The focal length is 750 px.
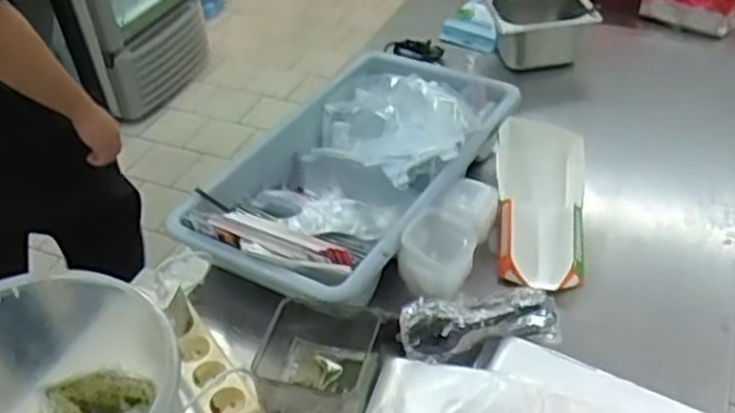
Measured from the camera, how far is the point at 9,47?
4.066 feet

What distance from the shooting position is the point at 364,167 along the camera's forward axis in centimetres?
103.3

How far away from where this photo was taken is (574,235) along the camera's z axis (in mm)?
980

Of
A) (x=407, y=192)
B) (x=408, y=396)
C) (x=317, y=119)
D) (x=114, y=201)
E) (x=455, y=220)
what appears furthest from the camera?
(x=114, y=201)

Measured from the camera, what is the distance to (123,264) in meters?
1.771

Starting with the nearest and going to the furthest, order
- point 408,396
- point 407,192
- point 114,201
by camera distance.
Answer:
1. point 408,396
2. point 407,192
3. point 114,201

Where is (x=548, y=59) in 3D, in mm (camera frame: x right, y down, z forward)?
(349, -283, 1439)

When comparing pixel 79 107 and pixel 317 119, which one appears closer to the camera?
pixel 317 119

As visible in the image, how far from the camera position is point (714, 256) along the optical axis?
1.000m

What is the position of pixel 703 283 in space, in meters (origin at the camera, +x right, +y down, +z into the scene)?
(0.432, 0.099, 0.963)

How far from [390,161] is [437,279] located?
0.197 metres

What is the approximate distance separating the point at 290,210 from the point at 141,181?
1.922m

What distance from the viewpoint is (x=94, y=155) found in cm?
144.0

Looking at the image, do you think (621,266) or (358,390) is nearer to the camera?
(358,390)

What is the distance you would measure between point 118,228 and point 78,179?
0.494 feet

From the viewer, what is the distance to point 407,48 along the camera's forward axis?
1.452 meters

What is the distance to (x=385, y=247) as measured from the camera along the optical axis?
899mm

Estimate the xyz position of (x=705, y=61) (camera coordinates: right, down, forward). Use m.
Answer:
(0.645, -0.277, 1.425)

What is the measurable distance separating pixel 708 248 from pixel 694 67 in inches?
21.28

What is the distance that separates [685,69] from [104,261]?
1327 mm

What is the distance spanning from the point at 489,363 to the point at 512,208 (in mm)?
238

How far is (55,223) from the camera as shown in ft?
5.532

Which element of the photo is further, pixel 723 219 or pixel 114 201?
pixel 114 201
